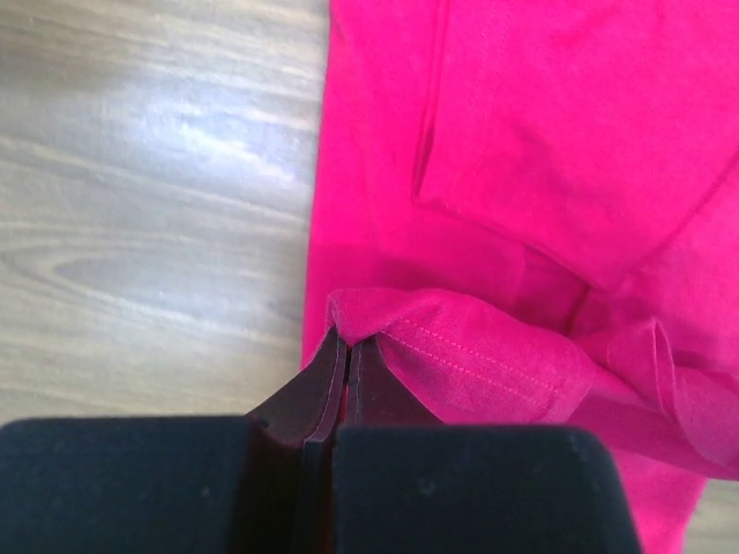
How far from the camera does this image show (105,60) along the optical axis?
0.179 meters

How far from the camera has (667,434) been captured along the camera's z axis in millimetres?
187

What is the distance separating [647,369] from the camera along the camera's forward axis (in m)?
0.175

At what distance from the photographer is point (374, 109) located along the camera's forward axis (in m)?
0.186

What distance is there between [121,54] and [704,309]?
27.9cm

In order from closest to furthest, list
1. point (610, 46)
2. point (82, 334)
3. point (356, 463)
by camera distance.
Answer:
point (356, 463), point (610, 46), point (82, 334)

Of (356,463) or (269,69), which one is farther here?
(269,69)

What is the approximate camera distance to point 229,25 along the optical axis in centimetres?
17.9

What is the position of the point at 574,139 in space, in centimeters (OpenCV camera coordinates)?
(8.5, -6.1, 19.0)

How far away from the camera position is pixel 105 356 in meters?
0.213

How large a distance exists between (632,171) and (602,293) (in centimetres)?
5.6

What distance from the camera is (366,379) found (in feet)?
0.324

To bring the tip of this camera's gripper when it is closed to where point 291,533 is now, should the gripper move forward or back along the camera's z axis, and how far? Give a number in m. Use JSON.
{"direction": "back", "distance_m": 0.094}

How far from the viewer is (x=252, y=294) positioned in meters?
0.209

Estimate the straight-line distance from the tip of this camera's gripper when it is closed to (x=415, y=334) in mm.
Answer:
21

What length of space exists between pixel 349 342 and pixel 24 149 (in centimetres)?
16.6

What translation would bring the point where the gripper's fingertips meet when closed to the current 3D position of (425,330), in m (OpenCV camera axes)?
(0.025, -0.002, 0.006)

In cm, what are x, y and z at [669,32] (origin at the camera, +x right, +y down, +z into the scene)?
(12.1, -10.2, 18.3)

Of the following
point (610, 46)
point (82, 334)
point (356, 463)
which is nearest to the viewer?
point (356, 463)

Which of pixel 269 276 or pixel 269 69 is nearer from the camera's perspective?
pixel 269 69

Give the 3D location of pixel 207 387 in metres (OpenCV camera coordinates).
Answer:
(-0.081, 0.051, 0.221)

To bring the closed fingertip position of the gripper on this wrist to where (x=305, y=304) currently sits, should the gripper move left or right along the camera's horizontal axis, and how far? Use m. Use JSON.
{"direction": "left", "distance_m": 0.025}

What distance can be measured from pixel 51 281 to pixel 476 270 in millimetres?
193

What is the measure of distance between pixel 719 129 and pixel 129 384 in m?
0.292

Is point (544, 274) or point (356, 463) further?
point (544, 274)

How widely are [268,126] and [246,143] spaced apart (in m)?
0.012

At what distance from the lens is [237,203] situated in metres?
0.198
